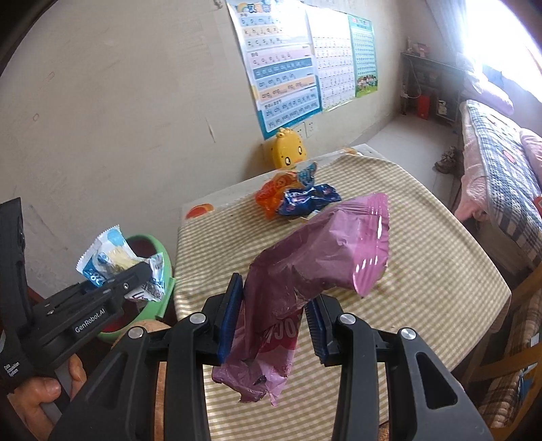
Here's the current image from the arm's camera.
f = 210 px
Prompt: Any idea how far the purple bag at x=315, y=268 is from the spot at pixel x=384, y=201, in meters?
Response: 0.050 metres

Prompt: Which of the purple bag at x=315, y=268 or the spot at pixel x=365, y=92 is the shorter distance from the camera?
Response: the purple bag at x=315, y=268

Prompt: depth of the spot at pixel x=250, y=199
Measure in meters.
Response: 0.446 metres

